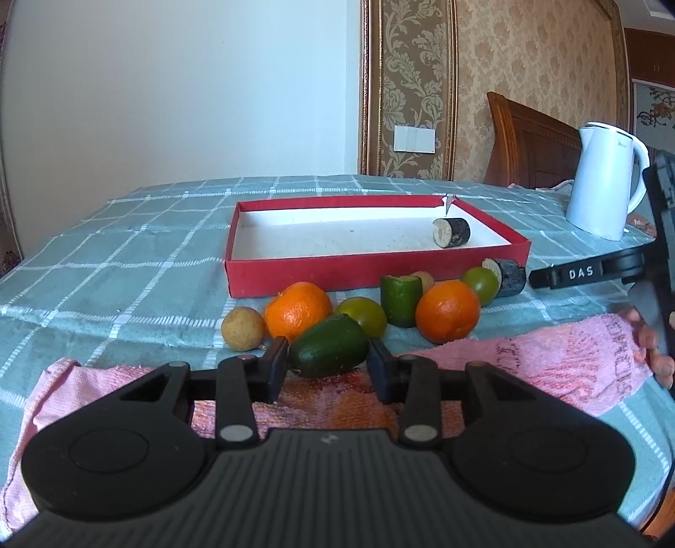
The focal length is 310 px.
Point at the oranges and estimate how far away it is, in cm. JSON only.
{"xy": [298, 310], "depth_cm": 18.0}
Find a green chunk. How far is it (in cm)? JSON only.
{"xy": [400, 299], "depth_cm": 21.3}
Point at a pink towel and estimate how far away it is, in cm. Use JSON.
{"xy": [548, 361], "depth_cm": 16.1}
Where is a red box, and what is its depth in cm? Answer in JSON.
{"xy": [371, 266], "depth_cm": 25.5}
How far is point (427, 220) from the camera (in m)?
0.445
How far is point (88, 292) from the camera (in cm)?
24.3
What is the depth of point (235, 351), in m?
0.188
